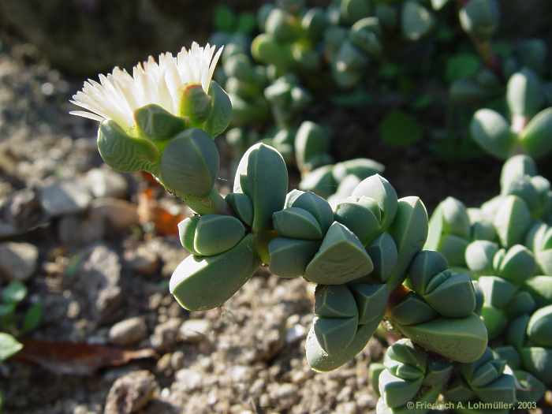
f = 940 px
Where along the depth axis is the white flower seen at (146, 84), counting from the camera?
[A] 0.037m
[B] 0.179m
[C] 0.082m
B
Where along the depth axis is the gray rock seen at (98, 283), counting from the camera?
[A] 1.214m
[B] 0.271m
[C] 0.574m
B
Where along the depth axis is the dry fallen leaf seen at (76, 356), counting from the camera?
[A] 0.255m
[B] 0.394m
A
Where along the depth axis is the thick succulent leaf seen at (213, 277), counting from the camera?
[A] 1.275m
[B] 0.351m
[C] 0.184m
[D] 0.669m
C
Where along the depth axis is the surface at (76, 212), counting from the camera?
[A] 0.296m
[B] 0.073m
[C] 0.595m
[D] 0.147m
A
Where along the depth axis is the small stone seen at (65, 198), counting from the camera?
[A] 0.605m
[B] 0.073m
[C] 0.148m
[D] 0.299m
D
